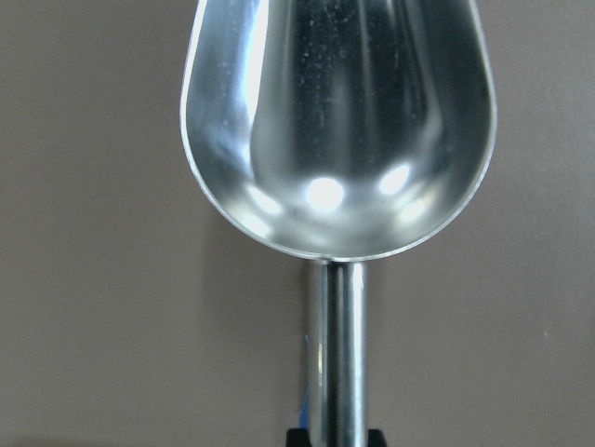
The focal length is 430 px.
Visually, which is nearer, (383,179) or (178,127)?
(383,179)

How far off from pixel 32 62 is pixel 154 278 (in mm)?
142

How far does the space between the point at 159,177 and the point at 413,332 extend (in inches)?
6.45

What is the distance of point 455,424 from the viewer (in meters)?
0.232

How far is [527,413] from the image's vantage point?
0.751ft

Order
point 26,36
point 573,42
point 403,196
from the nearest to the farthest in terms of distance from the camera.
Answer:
point 403,196
point 573,42
point 26,36

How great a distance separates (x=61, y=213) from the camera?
0.245 metres

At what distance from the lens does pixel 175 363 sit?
24.2 cm

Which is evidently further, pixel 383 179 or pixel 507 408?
pixel 507 408

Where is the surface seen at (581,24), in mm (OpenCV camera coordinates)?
(148, -103, 223)

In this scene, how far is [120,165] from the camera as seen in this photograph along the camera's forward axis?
0.242m

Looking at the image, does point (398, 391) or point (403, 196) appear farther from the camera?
point (398, 391)

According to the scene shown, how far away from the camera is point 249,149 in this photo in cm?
16.8

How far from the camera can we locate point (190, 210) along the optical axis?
0.240 m

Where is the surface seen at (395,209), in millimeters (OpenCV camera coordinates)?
(37, -5, 164)

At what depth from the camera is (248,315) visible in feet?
0.782

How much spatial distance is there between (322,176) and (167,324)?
13.3 centimetres

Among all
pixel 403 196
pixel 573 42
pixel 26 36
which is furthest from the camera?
pixel 26 36

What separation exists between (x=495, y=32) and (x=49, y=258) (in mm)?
275

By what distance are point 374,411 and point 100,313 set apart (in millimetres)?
162

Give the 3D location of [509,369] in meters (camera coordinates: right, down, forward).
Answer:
(0.112, 0.079, 0.229)

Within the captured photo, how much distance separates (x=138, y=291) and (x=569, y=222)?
23.7cm

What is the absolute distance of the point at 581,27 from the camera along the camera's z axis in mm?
223
